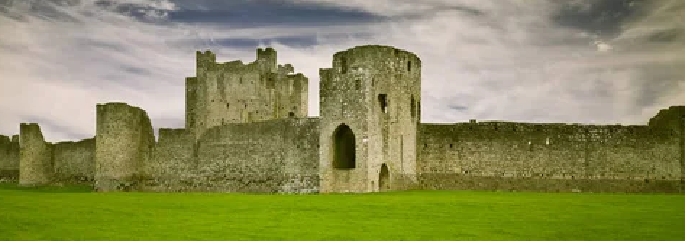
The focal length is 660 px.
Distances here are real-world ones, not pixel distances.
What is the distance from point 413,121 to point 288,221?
635 inches

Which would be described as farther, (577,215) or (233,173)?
(233,173)

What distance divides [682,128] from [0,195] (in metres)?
31.7

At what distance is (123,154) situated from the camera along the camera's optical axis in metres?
35.6

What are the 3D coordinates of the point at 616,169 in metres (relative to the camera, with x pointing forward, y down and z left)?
(31.32, 2.28, -12.86)

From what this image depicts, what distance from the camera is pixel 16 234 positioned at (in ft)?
46.2

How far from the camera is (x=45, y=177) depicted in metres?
43.9

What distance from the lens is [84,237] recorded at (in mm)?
13632

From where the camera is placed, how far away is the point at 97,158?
1403 inches

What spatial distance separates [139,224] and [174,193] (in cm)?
1563

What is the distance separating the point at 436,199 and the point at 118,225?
37.0 ft

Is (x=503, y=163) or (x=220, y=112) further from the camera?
(x=220, y=112)

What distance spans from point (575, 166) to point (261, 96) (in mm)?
23889

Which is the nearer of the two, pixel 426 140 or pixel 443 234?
pixel 443 234

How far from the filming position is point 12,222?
52.7 ft

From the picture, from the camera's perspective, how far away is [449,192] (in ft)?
95.2

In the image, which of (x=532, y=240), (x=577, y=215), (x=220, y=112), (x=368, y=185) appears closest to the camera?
(x=532, y=240)

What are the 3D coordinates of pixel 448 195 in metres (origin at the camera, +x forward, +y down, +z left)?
(26.26, 2.96, -4.19)

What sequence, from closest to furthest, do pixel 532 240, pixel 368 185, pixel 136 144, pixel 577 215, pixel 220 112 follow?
pixel 532 240 < pixel 577 215 < pixel 368 185 < pixel 136 144 < pixel 220 112

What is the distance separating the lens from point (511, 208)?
19.3 m

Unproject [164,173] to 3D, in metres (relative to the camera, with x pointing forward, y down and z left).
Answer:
(35.46, 2.87, 9.68)

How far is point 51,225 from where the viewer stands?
15.6m

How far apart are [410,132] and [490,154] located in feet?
13.1
